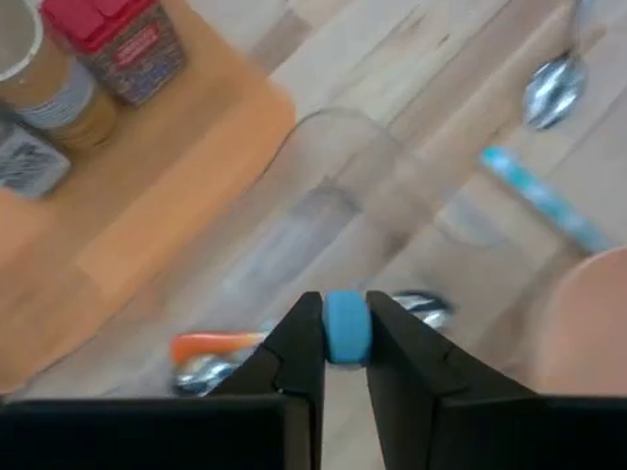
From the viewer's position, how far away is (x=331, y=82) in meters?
0.350

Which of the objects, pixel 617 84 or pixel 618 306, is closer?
pixel 618 306

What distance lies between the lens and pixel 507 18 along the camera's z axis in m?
0.364

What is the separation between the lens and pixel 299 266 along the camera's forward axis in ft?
1.063

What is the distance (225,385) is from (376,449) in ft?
0.928

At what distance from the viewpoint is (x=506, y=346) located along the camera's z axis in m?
0.318

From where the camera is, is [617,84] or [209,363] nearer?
[209,363]

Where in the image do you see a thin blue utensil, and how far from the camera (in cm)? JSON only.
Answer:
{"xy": [345, 324], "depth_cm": 8.9}

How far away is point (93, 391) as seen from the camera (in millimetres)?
304

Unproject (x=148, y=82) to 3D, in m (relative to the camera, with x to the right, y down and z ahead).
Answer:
(-0.129, -0.119, 0.329)

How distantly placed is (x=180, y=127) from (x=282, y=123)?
0.082 meters

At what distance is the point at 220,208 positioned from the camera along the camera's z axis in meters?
0.330

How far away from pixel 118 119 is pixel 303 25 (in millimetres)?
172

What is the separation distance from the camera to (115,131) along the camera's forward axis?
0.337m

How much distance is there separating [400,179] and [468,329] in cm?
12.7

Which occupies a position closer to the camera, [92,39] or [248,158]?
[92,39]

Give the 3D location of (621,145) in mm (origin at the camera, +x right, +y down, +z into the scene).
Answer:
(252, -73, 347)

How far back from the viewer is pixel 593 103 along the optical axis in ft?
1.158
